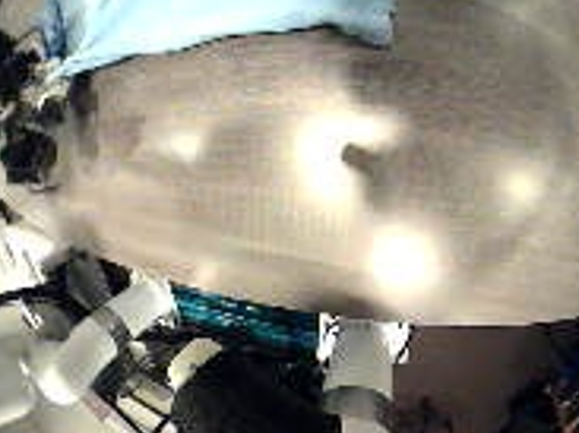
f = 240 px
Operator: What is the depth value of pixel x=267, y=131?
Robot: 22 centimeters
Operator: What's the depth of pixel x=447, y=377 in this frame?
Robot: 114 centimeters
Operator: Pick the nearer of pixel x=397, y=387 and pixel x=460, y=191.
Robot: pixel x=460, y=191
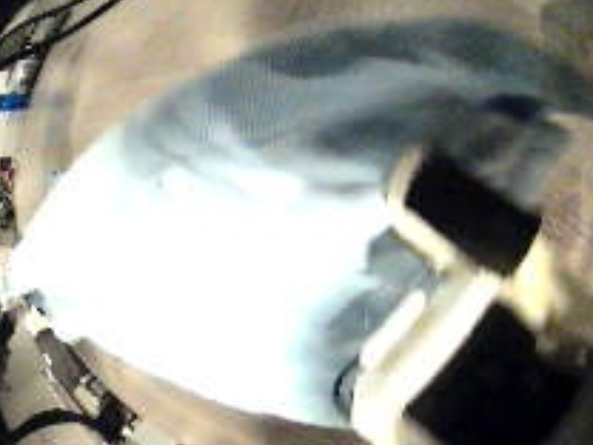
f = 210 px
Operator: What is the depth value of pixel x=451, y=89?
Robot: 7 centimeters
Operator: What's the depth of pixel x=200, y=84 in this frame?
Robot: 11 centimeters
